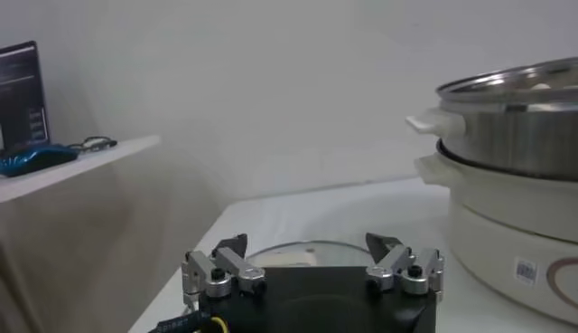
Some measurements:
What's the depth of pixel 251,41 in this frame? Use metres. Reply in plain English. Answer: Relative to the camera, pixel 251,41 sits at a depth of 0.648 metres.
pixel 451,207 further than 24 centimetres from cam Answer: yes
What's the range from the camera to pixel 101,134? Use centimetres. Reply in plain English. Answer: Pixel 101,134 has a depth from the camera of 75.7 centimetres.
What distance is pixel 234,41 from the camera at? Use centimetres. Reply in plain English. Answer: In camera coordinates, pixel 234,41 has a depth of 65.2 centimetres.
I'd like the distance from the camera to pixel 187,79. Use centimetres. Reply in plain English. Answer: From the lens, pixel 187,79 is about 69.0 centimetres away.
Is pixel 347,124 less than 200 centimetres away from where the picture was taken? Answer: yes
